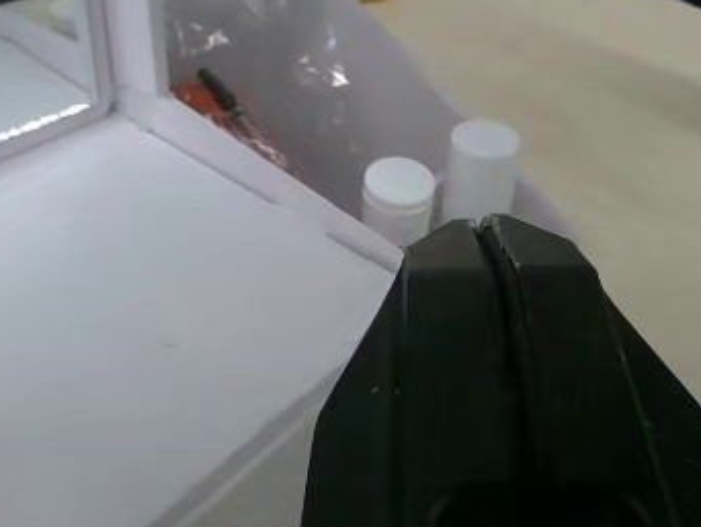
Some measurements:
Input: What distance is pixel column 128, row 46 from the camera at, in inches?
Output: Depth: 9.7 inches.
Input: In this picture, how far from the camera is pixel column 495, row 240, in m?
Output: Approximately 0.084 metres.
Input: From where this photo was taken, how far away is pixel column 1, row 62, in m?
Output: 0.270 metres, roughly.
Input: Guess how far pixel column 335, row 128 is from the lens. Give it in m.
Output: Maybe 0.360 metres.
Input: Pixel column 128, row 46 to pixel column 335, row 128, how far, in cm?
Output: Approximately 13.0 centimetres.
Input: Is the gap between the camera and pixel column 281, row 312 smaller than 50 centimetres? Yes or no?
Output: Yes.
